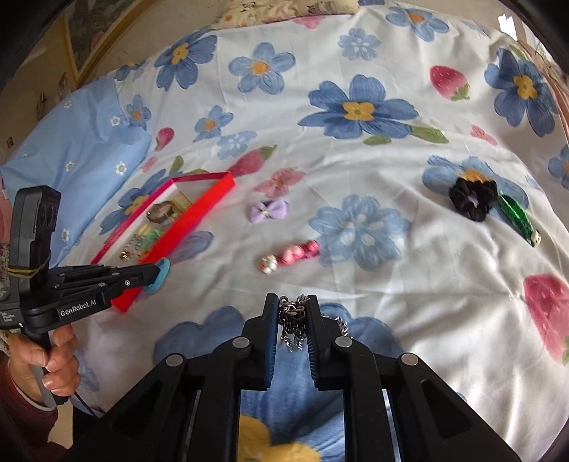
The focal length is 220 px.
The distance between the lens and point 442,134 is 12.7 inches.
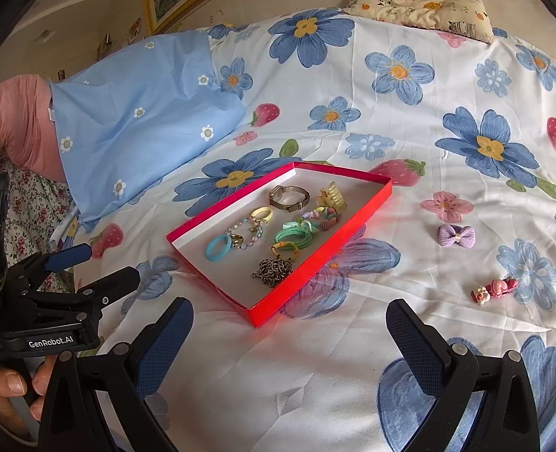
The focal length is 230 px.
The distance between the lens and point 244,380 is 5.4 inches.
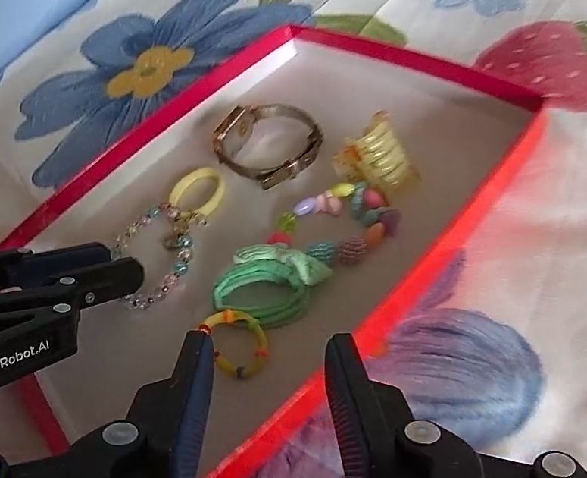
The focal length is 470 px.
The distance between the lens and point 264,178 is 10.4 inches.
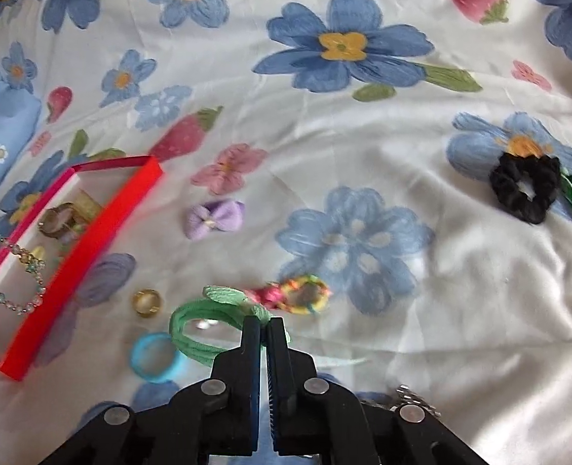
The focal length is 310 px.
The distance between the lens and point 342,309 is 7.2 inches.
